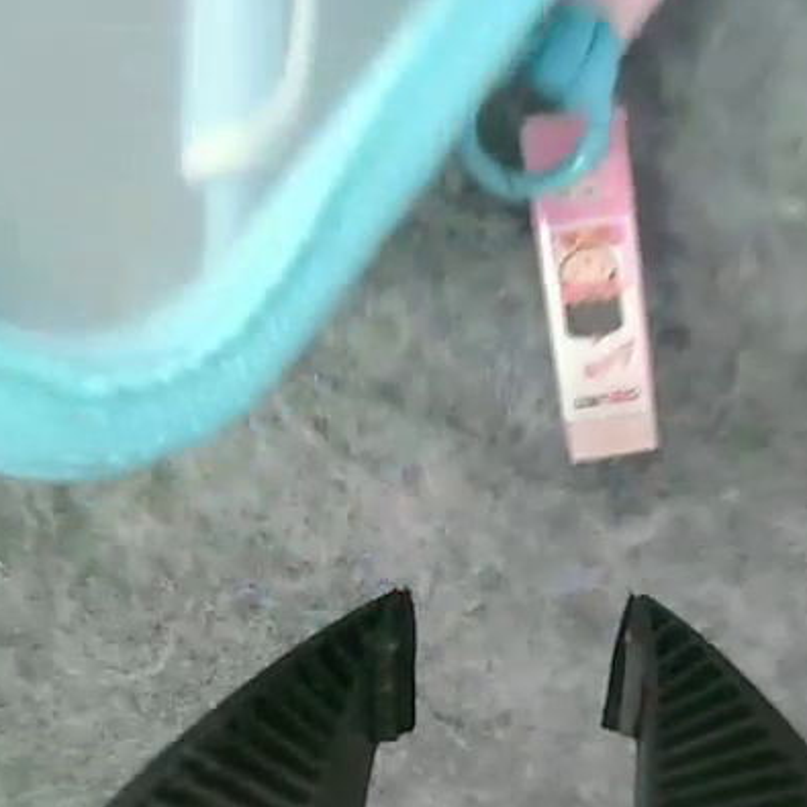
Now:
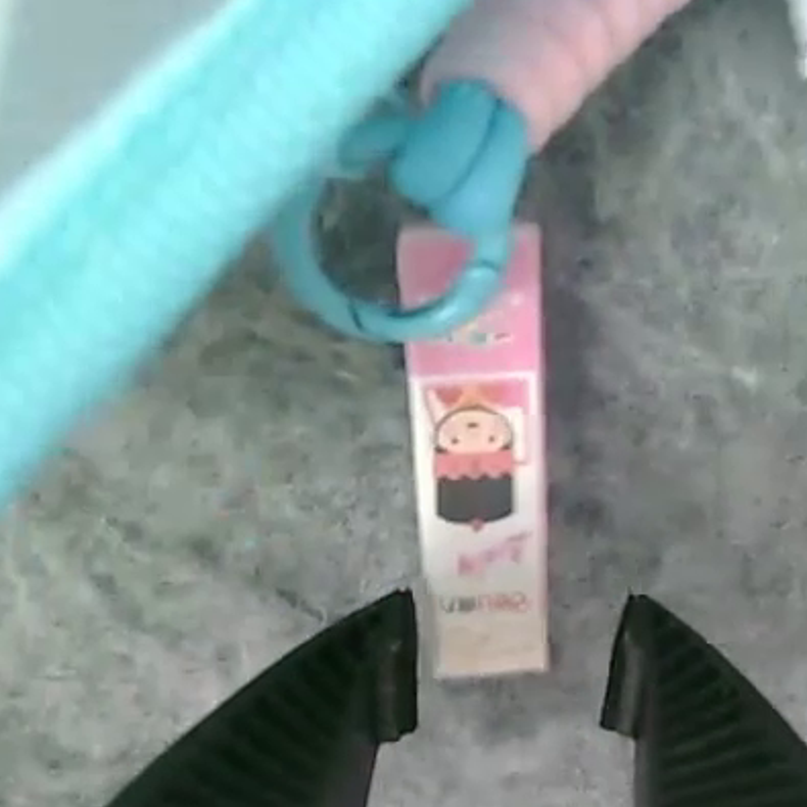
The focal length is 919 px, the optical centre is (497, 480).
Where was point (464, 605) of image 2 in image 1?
[590, 402]
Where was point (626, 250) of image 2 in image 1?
[689, 121]
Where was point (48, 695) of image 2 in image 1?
[284, 518]
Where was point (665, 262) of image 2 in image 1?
[719, 130]
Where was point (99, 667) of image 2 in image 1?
[321, 493]
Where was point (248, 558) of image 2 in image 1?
[422, 398]
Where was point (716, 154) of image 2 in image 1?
[751, 40]
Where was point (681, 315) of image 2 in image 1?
[735, 169]
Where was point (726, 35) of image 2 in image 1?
out of view
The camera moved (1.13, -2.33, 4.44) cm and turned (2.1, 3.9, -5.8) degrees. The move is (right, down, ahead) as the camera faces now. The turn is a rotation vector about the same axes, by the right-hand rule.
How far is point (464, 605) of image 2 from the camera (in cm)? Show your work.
Same point in image 1: (590, 402)
Lens distortion: small
Corrected for the turn = (590, 402) rotated by (-2.1, -3.9, 5.8) degrees = (533, 443)
Disparity in y = 443 - 605 = -162 px
Pixels from centre = 443 - 480 = -37 px
Depth = (focal length * move down - pixels from centre * move ahead) / disparity = (919 * (-2.33) - (-37) * 4.44) / (-162) = (-2141.27 - (-164.28)) / (-162) = -1976.99 / (-162) = 12.2 cm
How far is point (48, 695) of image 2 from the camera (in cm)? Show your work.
Same point in image 1: (284, 518)
Lens distortion: small
Corrected for the turn = (284, 518) rotated by (-2.1, -3.9, 5.8) degrees = (212, 527)
Disparity in y = 527 - 695 = -168 px
Pixels from centre = 527 - 480 = 47 px
Depth = (focal length * move down - pixels from centre * move ahead) / disparity = (919 * (-2.33) - 47 * 4.44) / (-168) = (-2141.27 - 208.68) / (-168) = -2349.95 / (-168) = 14.0 cm
